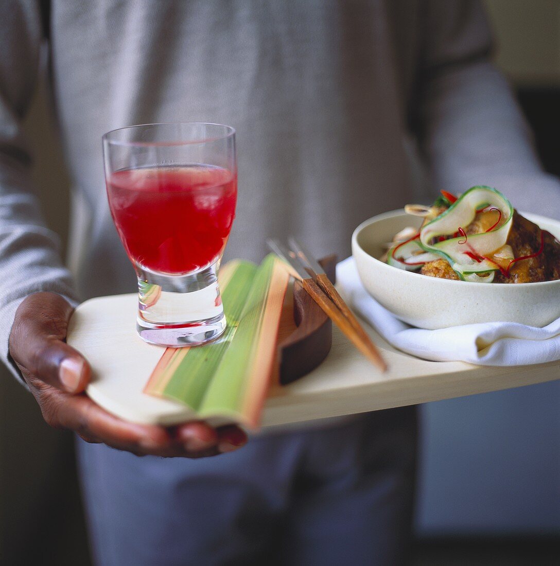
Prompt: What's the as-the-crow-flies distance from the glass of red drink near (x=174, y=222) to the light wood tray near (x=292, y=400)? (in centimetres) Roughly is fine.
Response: About 13 cm.

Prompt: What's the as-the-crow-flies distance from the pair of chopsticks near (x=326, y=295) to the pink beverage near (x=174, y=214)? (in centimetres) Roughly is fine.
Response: About 11 cm.

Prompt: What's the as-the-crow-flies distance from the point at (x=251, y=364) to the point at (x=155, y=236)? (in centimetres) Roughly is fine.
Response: About 10 cm.

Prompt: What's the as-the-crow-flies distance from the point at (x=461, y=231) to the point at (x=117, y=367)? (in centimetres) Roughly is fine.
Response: About 24 cm.

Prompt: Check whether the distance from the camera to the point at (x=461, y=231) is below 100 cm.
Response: Yes.

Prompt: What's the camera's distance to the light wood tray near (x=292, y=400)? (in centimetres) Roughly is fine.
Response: About 47 cm.

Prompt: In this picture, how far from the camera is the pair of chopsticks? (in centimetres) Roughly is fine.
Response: About 54 cm.

